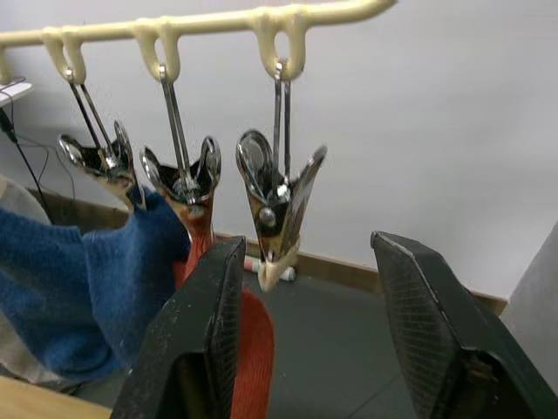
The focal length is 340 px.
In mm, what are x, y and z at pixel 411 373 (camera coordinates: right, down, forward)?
(30, 37, 77)

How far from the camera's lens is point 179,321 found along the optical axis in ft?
0.216

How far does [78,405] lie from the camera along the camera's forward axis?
245 mm

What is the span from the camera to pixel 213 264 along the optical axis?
0.079 metres

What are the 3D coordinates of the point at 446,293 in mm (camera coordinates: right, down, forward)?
(34, 17, 69)

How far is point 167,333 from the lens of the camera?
0.209ft

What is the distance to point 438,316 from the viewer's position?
2.57 inches

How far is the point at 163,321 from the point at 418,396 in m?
0.057

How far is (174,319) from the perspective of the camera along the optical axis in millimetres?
67

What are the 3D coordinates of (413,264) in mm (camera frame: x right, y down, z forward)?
(31, 13, 77)

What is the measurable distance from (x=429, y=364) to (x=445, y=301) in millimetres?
13

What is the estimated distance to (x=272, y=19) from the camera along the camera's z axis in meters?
0.157

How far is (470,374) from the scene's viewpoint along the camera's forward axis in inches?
2.37

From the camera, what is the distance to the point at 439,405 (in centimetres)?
6.6

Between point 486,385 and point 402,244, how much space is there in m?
0.036
